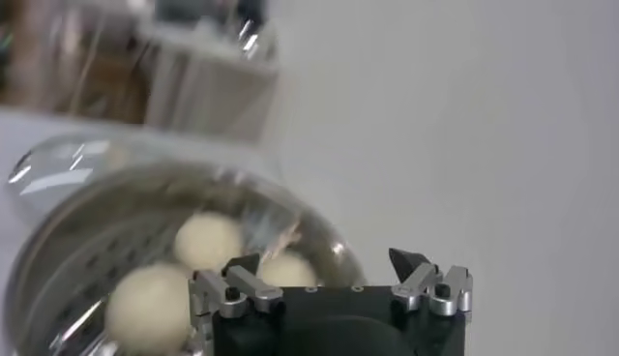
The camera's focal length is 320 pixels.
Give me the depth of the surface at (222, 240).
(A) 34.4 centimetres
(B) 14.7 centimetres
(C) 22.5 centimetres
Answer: A
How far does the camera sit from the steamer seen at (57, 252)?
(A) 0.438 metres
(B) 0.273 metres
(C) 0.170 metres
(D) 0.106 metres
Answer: B
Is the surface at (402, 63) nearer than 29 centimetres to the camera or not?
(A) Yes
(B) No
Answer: B
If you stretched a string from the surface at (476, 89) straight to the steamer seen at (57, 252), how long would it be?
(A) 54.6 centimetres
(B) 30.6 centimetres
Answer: A
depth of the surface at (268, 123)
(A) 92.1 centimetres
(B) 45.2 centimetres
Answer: A
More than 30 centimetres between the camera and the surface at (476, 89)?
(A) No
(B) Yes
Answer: B
